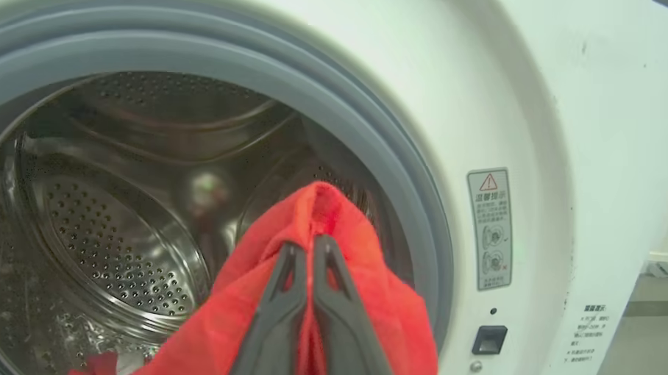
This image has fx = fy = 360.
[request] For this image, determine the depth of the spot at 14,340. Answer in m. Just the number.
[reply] 0.249
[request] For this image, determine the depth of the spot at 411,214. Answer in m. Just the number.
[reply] 0.200
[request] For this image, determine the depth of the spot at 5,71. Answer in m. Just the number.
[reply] 0.122
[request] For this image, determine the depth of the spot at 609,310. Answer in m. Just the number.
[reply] 0.249
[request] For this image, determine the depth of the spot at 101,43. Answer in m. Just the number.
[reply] 0.129
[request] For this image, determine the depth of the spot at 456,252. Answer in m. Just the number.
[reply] 0.221
